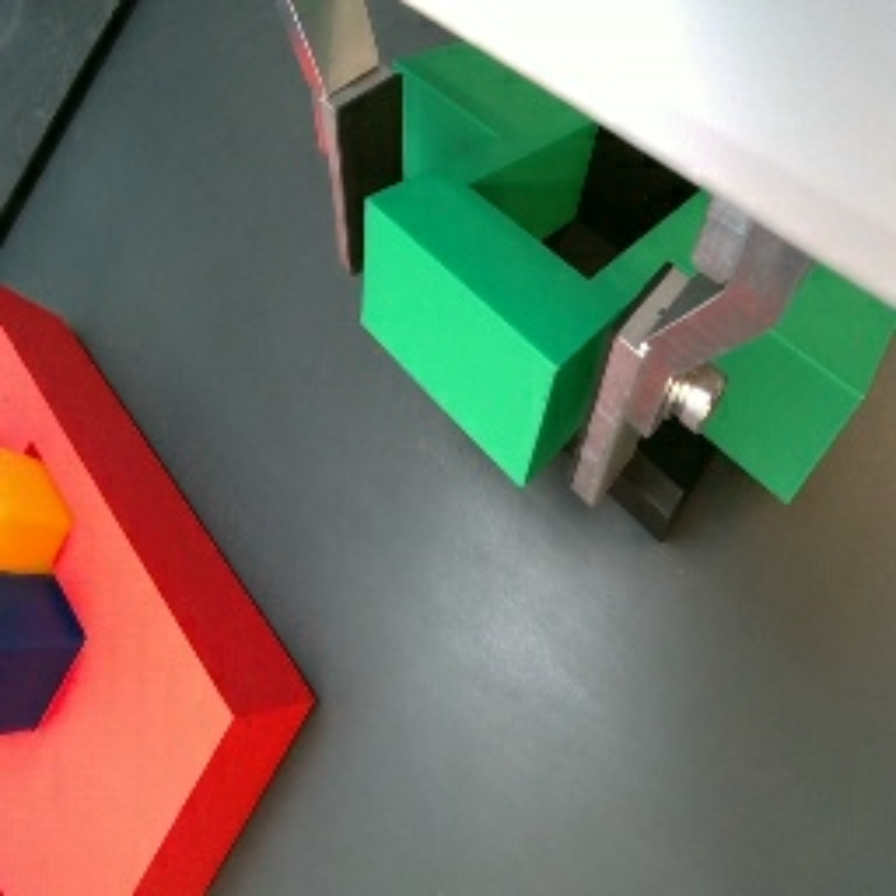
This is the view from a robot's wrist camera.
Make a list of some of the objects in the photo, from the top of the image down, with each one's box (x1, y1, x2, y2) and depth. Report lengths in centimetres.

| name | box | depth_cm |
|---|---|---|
| red board | [0, 287, 312, 896] | 18.0 |
| dark blue block | [0, 574, 84, 735] | 18.8 |

